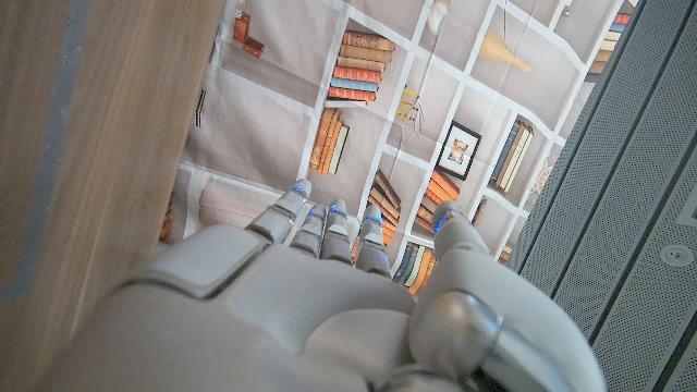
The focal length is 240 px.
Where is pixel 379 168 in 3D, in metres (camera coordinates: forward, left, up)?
(0.548, -0.080, 0.071)

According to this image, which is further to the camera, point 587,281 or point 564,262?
point 564,262

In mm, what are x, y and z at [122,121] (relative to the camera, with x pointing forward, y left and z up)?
(281, 258, 87)

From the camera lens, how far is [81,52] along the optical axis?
0.211 meters

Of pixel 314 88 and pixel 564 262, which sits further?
pixel 564 262

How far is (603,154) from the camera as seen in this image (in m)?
1.196

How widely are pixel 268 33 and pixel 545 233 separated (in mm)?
1604

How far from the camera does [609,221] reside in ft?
3.589

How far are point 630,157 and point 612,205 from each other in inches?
8.40

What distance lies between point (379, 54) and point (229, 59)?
0.286 metres

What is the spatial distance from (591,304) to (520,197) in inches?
32.64

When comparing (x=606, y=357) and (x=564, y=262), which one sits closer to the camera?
(x=606, y=357)

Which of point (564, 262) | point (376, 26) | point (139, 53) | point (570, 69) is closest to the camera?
point (139, 53)

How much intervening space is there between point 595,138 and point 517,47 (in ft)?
3.749

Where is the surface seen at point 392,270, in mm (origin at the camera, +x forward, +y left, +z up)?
(624, -125, -164)

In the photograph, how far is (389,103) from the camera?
51.6 cm

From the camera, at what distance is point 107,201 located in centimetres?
30.0

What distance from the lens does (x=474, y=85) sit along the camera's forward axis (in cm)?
54.6

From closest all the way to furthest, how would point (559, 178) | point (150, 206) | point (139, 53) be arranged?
point (139, 53), point (150, 206), point (559, 178)

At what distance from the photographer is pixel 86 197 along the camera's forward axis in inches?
10.52

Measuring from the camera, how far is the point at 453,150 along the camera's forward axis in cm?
57.6

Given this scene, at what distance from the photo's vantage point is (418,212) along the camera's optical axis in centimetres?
59.9

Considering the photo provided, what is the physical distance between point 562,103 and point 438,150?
13.82 inches
